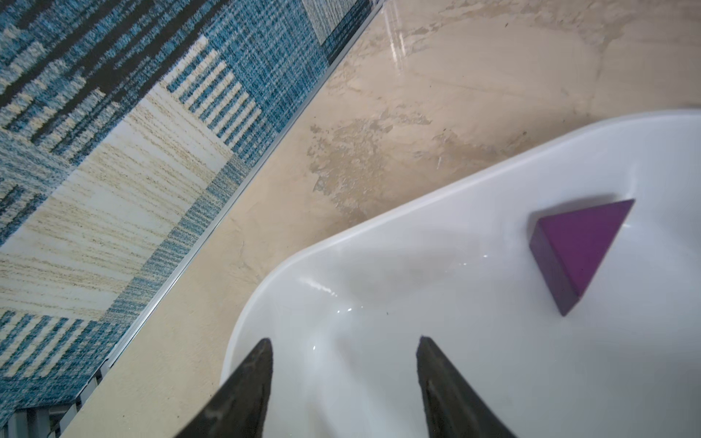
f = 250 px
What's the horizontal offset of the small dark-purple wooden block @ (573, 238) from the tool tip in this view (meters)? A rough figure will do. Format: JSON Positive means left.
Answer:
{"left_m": -0.11}
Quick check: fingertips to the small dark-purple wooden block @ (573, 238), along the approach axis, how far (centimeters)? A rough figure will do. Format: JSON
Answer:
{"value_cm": 5}
